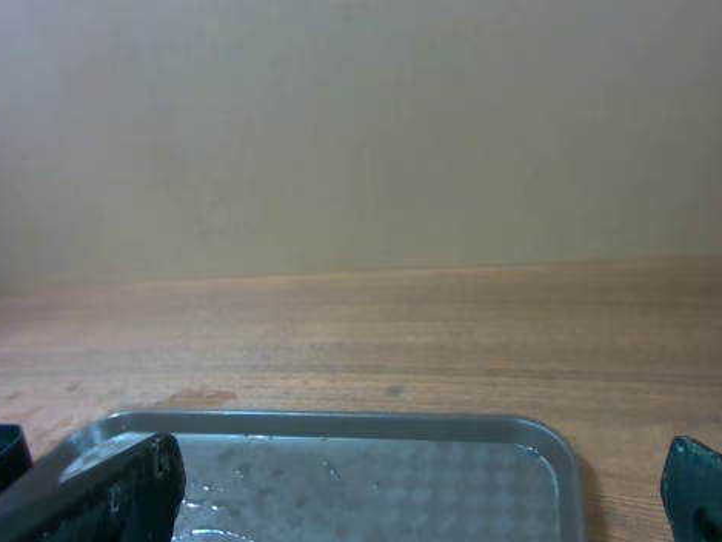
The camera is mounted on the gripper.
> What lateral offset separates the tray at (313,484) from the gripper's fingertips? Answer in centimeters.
7.6 centimeters left, more or less.
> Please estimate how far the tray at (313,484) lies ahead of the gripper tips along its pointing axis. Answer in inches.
7.0 inches forward.
